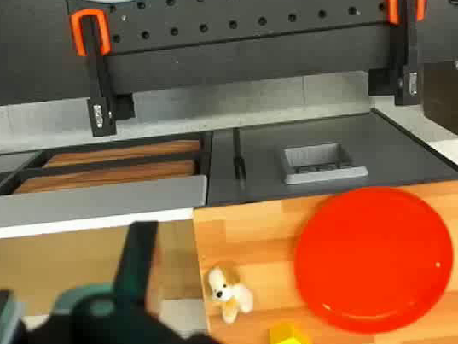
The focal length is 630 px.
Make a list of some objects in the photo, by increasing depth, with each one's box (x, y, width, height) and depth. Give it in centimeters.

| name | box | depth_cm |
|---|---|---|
| orange black clamp | [71, 9, 64, 128] | 57.6 |
| small plush dog | [207, 267, 47, 57] | 71.3 |
| red plate | [295, 188, 158, 145] | 71.9 |

